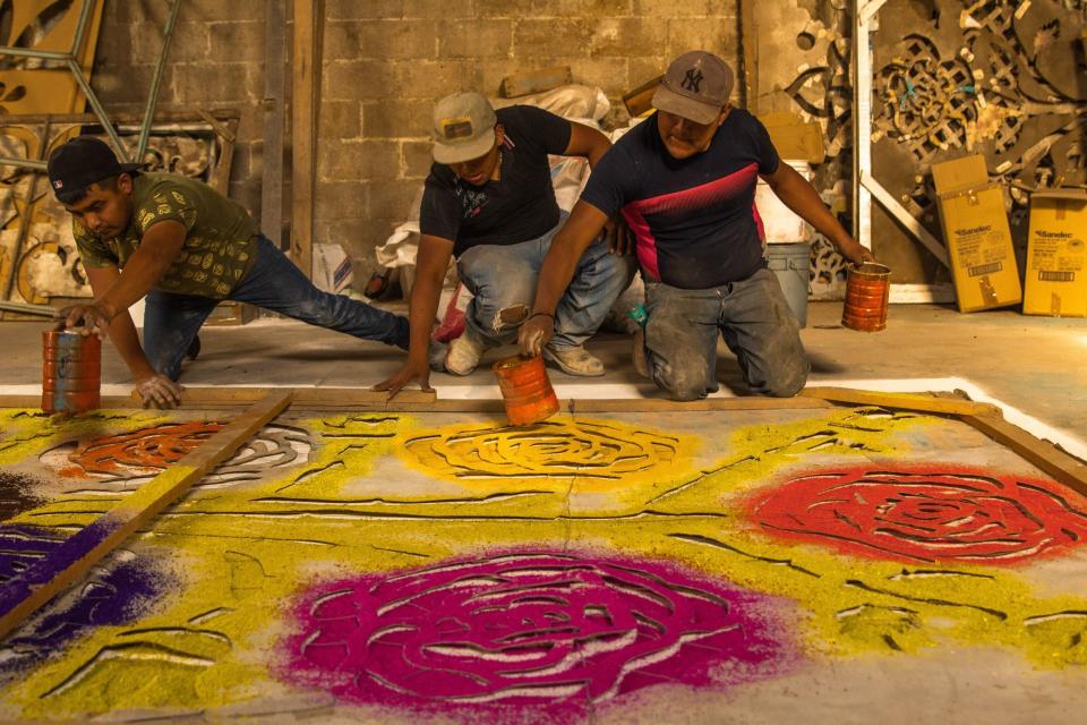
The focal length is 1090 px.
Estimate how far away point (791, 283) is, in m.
4.957
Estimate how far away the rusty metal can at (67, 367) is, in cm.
320.5
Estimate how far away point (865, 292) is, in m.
3.430
